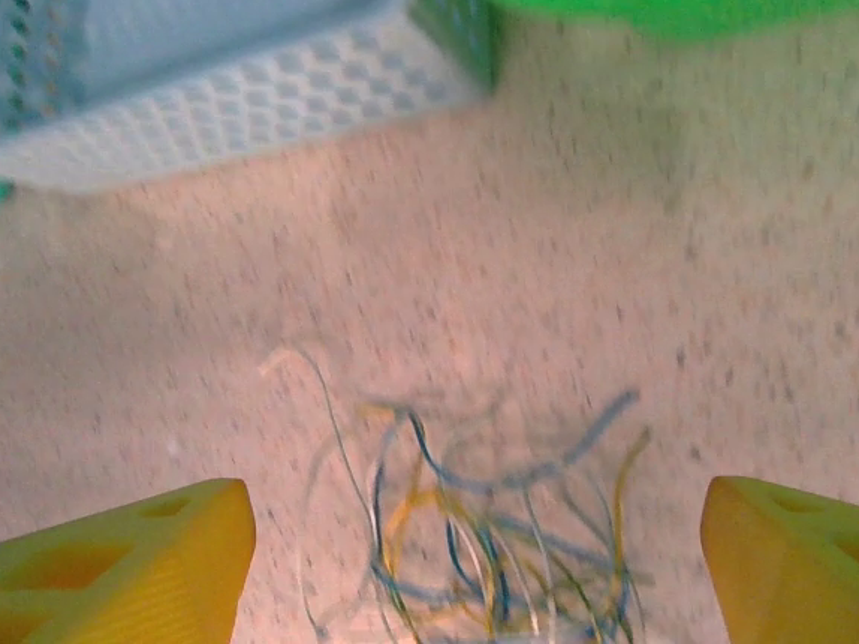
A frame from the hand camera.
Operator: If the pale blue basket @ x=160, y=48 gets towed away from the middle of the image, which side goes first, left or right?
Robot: Left.
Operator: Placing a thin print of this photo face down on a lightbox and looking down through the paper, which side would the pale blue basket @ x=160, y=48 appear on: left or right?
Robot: Right.
